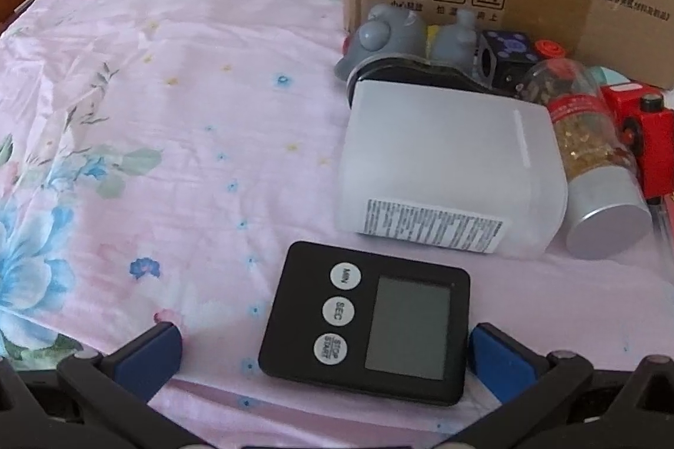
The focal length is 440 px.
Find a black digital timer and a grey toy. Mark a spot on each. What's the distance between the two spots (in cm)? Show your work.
Black digital timer: pixel (355, 321), depth ≈ 14.5 cm
Grey toy: pixel (391, 31), depth ≈ 20.3 cm
Difference in the image plane ≈ 13.1 cm
Depth difference = 20.3 − 14.5 = 5.8 cm
Distance = √(difference in the image plane² + depth difference²) = √(13.1² + 5.8²) = 14.3 cm
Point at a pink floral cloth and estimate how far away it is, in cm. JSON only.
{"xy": [126, 166], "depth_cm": 19.7}
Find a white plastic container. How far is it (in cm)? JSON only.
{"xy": [437, 166], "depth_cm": 14.6}
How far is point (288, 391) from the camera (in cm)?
13.8
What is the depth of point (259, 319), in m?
0.154
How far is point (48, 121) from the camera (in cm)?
21.6
